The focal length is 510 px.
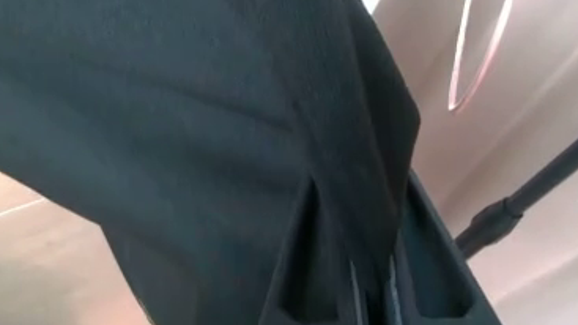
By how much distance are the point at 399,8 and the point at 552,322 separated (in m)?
0.56

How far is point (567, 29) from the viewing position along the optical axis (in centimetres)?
65.4

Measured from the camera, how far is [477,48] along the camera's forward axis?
71.6 cm

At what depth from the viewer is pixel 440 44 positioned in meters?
0.83

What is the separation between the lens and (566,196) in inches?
27.72

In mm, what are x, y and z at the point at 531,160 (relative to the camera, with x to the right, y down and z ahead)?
(356, -4, 730)

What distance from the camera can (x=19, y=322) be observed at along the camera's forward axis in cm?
109.0

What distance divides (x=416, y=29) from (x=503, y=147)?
0.24 m

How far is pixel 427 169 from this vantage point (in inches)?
36.46

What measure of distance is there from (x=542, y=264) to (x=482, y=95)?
0.994ft

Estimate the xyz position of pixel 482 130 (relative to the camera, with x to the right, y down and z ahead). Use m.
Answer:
(0.318, -0.053, 0.824)

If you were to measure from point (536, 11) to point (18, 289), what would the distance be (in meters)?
1.13

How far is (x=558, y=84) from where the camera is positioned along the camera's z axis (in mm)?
699

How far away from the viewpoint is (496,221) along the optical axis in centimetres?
48.8

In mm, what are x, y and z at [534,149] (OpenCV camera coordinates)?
(359, -20, 727)

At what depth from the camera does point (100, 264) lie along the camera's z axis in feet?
3.94
